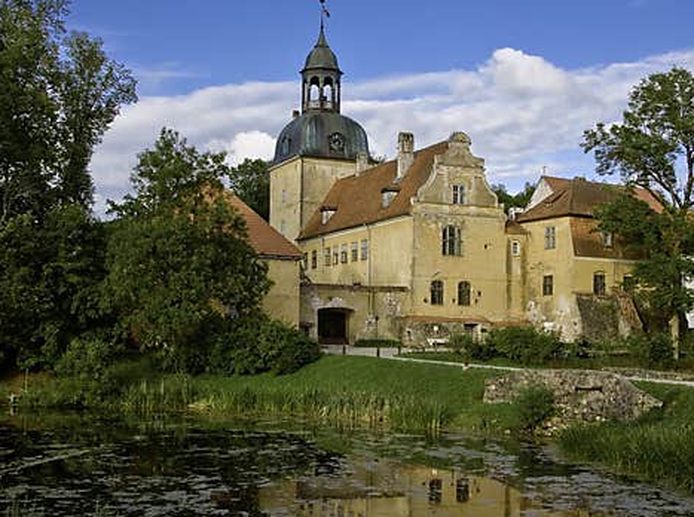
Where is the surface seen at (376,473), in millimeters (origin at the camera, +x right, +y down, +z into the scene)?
(543, 3927, 16458)

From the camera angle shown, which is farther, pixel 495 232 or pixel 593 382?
pixel 495 232

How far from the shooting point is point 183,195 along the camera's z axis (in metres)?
32.6

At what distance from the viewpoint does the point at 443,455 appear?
18.7 meters

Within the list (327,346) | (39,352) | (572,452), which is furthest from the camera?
(327,346)

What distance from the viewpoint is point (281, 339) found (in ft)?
105

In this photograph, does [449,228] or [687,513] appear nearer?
[687,513]

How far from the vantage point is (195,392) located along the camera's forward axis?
2967 centimetres

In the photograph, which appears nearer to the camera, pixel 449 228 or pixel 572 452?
pixel 572 452

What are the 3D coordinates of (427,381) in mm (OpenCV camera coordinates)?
(2334, 3575, 26392)

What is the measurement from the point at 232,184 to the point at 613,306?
29.9 metres

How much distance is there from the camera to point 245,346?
3176 cm

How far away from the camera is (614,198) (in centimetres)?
4202

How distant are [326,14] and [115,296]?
3219cm

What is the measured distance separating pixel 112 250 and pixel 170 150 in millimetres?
4100

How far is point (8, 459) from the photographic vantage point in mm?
17205

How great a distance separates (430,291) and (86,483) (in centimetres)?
3051

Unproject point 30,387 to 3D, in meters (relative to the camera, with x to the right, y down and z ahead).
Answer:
(-10.93, 4.44, 31.22)

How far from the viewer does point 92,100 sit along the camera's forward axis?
126 ft

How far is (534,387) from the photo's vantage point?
22158 millimetres

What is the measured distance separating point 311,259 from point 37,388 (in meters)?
25.5

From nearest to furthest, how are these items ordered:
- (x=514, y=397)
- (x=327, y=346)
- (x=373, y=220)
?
(x=514, y=397) < (x=327, y=346) < (x=373, y=220)

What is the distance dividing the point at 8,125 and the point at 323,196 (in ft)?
82.1
